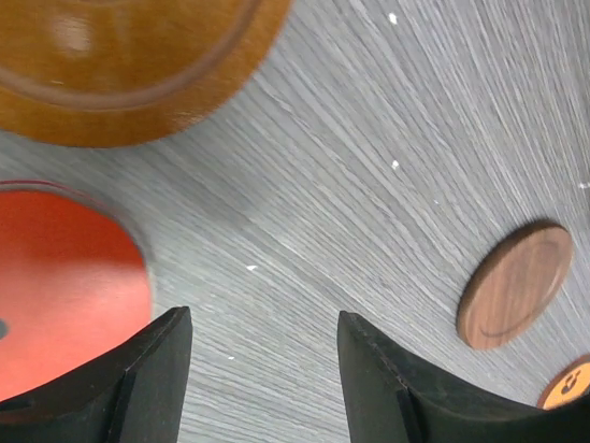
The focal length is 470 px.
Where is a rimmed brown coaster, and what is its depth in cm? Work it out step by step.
Pixel: (519, 276)
Endpoints: (467, 342), (560, 226)
Span in pixels = √((560 − 467)² + (342 − 226)²) = 149 px
Actual span ≈ 8.5 cm
Distance = focal length × actual span ÷ span in pixels = 470 × 8.5 ÷ 149 = 26.8 cm
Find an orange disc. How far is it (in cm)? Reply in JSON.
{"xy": [6, 289], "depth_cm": 14.0}
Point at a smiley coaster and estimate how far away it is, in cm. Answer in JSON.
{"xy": [573, 382], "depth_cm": 42.8}
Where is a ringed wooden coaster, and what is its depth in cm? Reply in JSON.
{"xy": [104, 72], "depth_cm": 11.7}
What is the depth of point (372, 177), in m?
0.189
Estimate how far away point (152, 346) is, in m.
0.104
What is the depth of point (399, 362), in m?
0.095
